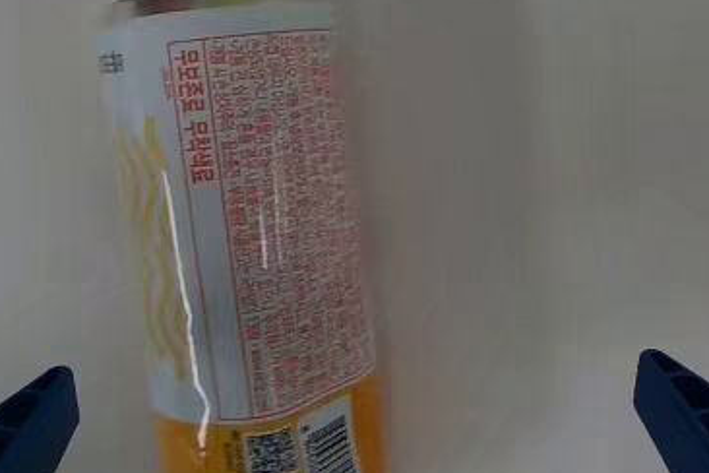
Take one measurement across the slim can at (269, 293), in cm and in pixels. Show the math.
Physical span ≈ 5.0 cm
Edges: (144, 312), (369, 279)
Apparent span = √((369 − 144)² + (312 − 279)²) = 227 px
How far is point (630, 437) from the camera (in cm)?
19.1
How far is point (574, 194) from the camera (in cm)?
18.5
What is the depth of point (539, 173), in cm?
18.6
